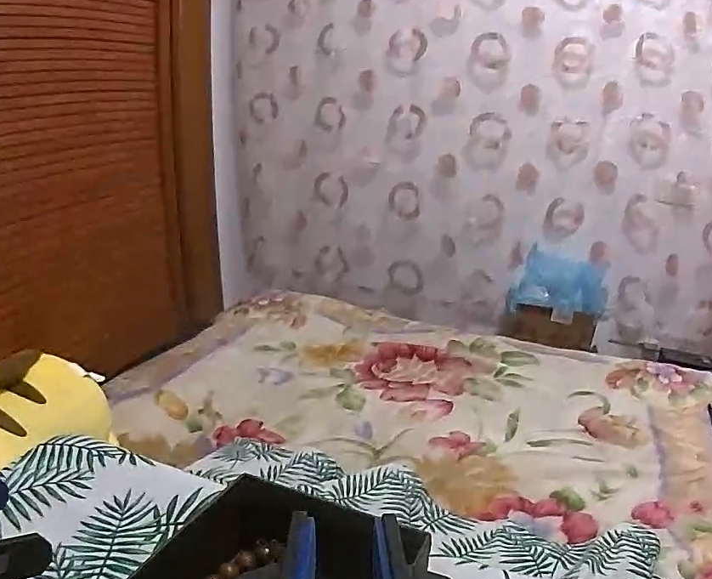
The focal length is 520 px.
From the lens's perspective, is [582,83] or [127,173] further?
[582,83]

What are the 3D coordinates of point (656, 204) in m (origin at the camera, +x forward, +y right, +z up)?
(1.747, 1.125, 0.376)

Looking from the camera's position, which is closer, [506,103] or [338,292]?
[506,103]

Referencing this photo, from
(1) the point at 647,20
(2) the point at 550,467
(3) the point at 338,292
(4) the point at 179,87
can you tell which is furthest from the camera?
(3) the point at 338,292

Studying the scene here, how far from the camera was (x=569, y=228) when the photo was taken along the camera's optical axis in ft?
6.305

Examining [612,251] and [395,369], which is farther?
[612,251]

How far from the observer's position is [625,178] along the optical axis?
70.17 inches

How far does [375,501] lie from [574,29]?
72.12 inches

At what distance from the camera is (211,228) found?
2.257 m

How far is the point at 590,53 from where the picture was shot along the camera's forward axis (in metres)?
1.704

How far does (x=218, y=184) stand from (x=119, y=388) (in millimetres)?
1506

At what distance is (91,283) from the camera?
3.566 feet

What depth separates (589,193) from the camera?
185.9cm

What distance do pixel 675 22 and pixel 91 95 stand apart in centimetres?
192.7

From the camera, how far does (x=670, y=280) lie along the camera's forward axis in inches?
69.68

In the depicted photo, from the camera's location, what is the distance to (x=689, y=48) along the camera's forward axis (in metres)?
1.531

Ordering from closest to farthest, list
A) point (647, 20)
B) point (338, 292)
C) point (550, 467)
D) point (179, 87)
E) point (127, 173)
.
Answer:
point (550, 467) < point (127, 173) < point (179, 87) < point (647, 20) < point (338, 292)

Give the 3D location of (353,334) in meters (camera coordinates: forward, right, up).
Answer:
(1.385, -0.008, -0.119)

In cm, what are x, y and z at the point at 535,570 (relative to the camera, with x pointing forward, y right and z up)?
(56.6, 23.4, -34.6)

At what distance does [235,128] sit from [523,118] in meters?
1.235

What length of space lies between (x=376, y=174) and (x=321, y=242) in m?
0.392

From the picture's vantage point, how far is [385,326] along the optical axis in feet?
4.740

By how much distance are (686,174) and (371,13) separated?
1355mm
